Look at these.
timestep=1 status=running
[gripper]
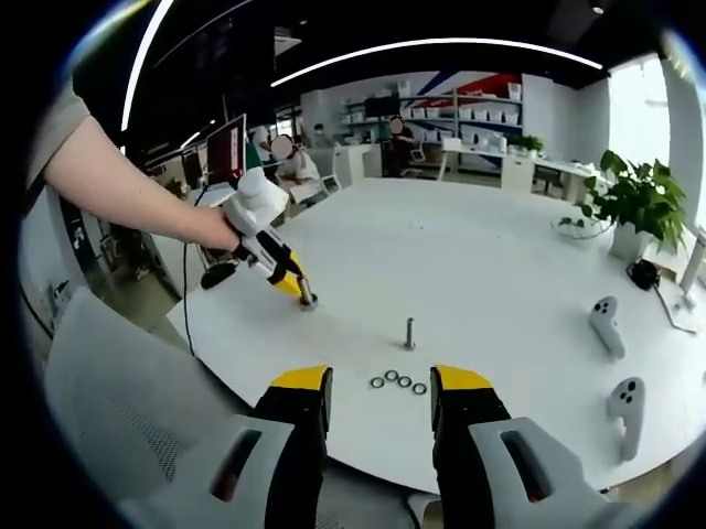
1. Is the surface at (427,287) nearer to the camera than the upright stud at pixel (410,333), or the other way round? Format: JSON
{"result": "upright stud at pixel (410,333)"}
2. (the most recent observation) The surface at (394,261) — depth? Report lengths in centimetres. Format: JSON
{"result_cm": 52.2}
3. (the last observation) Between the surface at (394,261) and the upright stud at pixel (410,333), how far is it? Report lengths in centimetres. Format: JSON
{"result_cm": 24.4}
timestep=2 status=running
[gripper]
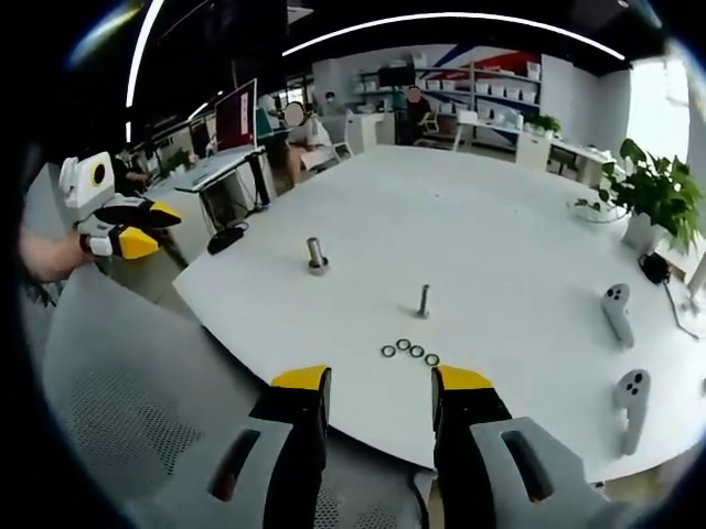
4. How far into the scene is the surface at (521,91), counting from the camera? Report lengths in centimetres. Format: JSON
{"result_cm": 310.5}
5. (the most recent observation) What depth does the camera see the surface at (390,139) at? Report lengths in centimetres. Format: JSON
{"result_cm": 369.0}
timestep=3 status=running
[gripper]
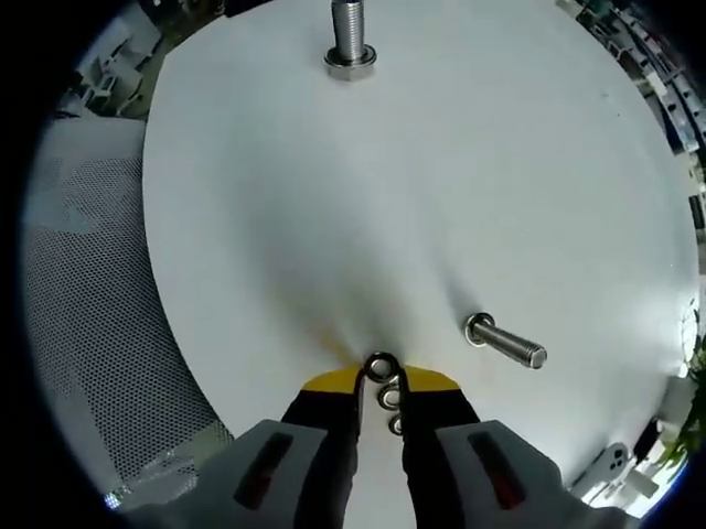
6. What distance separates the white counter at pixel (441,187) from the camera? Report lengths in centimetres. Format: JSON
{"result_cm": 12.4}
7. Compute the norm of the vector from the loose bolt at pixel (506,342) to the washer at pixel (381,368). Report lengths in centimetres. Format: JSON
{"result_cm": 6.7}
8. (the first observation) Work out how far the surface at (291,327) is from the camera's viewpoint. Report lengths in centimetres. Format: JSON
{"result_cm": 37.5}
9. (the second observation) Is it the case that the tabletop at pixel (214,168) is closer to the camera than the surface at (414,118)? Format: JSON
{"result": true}
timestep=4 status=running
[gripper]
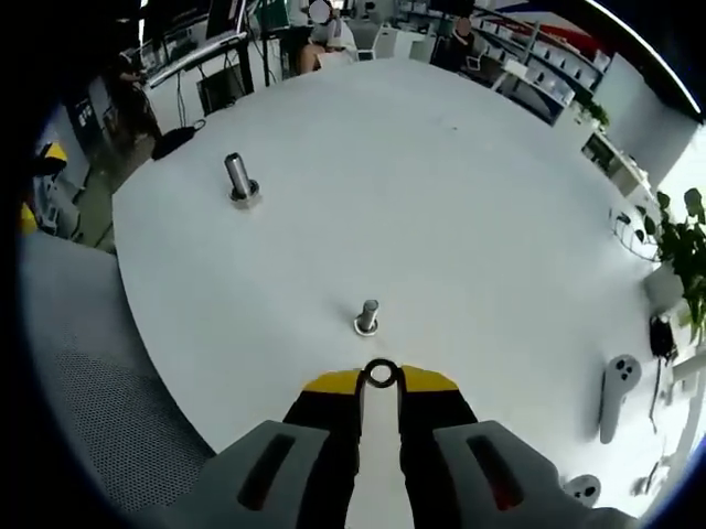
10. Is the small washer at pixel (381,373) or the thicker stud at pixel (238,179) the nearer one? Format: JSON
{"result": "small washer"}
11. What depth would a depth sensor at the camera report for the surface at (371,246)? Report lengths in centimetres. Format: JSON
{"result_cm": 22.9}
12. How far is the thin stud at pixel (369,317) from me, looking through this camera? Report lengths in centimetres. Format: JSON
{"result_cm": 16.0}
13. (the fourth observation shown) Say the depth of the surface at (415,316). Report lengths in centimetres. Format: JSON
{"result_cm": 20.1}
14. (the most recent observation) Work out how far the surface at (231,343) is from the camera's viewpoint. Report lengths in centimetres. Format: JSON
{"result_cm": 17.0}
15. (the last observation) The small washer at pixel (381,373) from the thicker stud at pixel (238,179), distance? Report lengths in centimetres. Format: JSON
{"result_cm": 23.2}
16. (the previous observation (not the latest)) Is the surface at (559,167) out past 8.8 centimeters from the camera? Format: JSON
{"result": true}
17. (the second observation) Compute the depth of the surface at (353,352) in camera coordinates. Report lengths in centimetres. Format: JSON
{"result_cm": 28.4}
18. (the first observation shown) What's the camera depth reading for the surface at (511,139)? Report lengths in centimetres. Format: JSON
{"result_cm": 253.3}
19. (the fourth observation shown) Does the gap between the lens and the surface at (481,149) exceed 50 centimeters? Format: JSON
{"result": false}
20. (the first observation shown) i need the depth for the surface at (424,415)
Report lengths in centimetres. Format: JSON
{"result_cm": 23.1}
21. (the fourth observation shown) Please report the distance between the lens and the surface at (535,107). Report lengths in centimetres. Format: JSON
{"result_cm": 305.2}
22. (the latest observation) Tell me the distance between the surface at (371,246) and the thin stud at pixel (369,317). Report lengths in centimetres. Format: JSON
{"result_cm": 8.9}
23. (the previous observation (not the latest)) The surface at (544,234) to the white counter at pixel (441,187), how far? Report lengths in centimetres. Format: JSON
{"result_cm": 7.9}
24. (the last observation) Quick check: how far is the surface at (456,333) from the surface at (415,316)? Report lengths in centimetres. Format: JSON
{"result_cm": 4.1}
